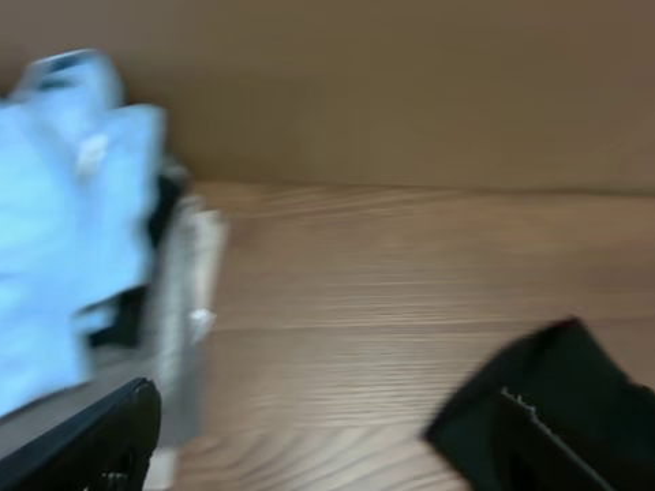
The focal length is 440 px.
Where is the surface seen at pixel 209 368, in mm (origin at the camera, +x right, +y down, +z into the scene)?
(-104, 109, 389)

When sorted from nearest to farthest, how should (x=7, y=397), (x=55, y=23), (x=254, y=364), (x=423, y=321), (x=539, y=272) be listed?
(x=7, y=397) < (x=55, y=23) < (x=254, y=364) < (x=423, y=321) < (x=539, y=272)

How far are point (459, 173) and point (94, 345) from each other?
1.273 feet

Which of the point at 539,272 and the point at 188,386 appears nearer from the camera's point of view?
the point at 188,386

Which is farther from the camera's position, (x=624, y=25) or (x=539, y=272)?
(x=539, y=272)

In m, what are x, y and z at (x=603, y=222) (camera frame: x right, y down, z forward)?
(0.334, -0.027, 0.530)

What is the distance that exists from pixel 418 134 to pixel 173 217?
236mm

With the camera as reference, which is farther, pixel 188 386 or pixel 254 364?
pixel 254 364

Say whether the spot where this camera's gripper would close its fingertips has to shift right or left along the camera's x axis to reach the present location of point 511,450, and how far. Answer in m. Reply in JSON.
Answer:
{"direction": "right", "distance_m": 0.037}

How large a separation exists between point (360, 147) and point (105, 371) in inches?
11.56

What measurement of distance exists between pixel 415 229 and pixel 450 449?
0.22 meters

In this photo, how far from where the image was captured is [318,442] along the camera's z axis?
0.37m

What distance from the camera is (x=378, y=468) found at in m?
0.37

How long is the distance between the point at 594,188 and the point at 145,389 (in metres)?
0.59

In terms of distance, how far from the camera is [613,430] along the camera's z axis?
40.6cm

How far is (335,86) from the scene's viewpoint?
361 millimetres

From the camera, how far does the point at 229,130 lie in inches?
15.85

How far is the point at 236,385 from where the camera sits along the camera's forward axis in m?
0.39

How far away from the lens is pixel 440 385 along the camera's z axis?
0.41 m

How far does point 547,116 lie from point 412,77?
0.493 ft

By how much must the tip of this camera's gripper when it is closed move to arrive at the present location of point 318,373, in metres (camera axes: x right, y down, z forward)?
(-0.007, 0.081, 0.306)

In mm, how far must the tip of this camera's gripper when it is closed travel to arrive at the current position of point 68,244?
222

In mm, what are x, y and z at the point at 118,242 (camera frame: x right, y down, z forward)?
(-128, -2, 271)

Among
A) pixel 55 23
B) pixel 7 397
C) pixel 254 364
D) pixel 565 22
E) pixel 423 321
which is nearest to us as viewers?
pixel 7 397

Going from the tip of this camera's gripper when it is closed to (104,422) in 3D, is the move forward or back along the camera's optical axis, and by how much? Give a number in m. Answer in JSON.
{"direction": "back", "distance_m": 0.023}

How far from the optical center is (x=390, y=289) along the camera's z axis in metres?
0.45

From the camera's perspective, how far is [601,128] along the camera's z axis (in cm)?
43.7
